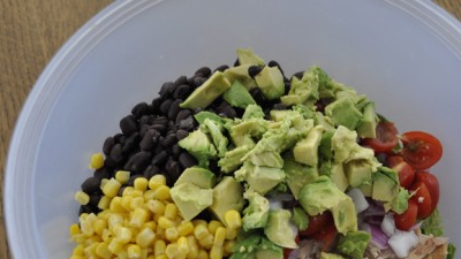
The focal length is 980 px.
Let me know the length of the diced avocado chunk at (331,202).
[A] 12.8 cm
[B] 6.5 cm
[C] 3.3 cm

C

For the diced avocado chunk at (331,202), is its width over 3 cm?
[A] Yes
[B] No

B

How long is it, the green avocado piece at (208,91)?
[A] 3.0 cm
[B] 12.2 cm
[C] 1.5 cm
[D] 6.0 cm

A

